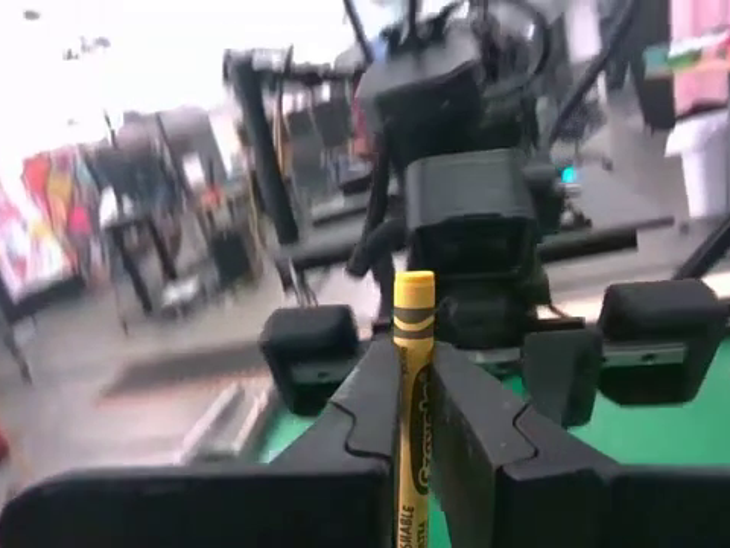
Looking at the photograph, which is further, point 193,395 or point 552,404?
point 193,395

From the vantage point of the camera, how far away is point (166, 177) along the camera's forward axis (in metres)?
4.10

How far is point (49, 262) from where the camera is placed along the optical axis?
4.10 m

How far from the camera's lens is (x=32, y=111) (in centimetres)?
377.0

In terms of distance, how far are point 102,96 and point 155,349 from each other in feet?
6.55

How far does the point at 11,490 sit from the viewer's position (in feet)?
7.80

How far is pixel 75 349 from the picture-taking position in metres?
4.14

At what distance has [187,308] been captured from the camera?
4313 millimetres

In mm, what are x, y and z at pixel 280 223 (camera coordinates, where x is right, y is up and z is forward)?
(-185, 111, 1085)

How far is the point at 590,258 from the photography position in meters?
0.91

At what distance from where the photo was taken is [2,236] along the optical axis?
395.0 cm

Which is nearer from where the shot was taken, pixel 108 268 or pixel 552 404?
pixel 552 404

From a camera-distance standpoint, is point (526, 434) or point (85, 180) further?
point (85, 180)

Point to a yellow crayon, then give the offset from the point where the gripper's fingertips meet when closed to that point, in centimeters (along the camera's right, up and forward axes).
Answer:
(411, 399), offset (-0.4, 0.1, -3.3)

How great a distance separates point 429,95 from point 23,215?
4655 mm

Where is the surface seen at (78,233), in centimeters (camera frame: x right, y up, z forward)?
(-237.5, 33.3, 408.7)

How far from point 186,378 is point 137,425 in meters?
0.45

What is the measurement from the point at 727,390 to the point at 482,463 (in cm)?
58.6
